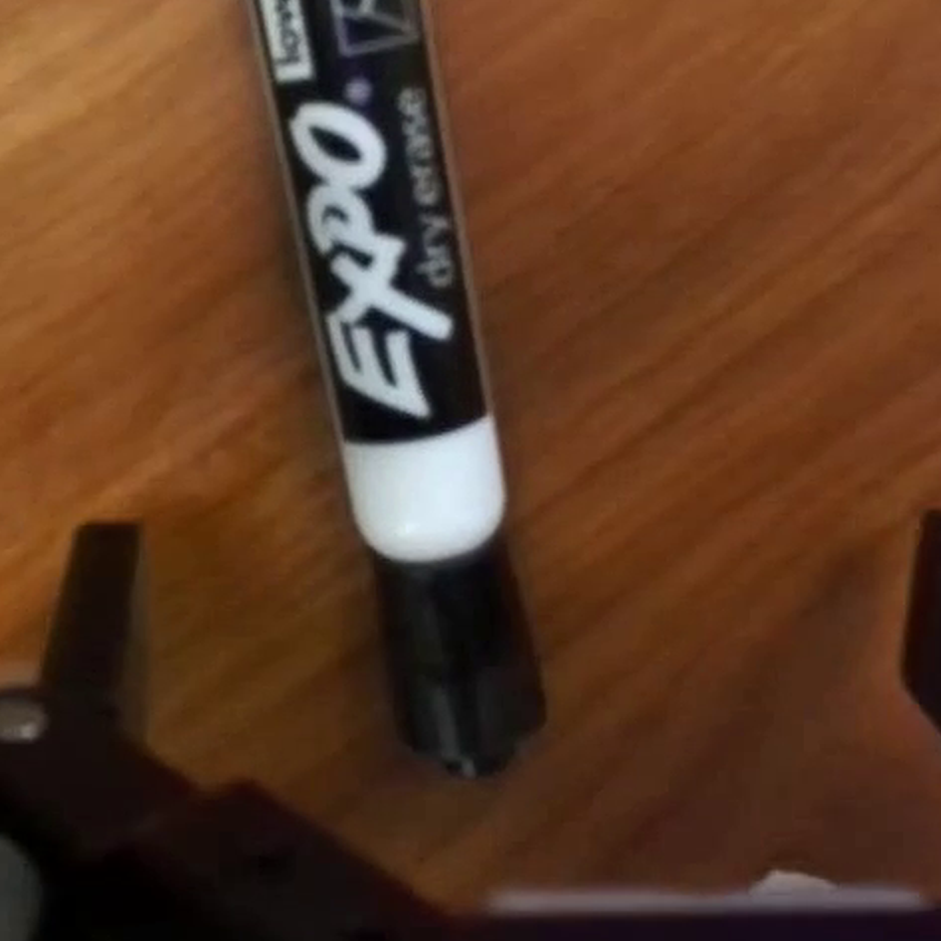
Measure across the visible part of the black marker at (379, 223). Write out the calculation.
Physical size ≈ 1.7 cm
Edge pixels: (296, 238), (459, 209)
Apparent size = √((459 − 296)² + (238 − 209)²) = 166 px
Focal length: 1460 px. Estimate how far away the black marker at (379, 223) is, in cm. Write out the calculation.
Depth = focal length × physical size / apparent size = 1460 × 1.7 / 166 = 15.0 cm
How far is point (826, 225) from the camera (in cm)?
15.8
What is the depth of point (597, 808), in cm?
17.5
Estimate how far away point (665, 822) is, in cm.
17.6
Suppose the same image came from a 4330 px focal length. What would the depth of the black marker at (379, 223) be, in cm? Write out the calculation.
Depth = focal length × physical size / apparent size = 4330 × 1.7 / 166 = 44.3 cm
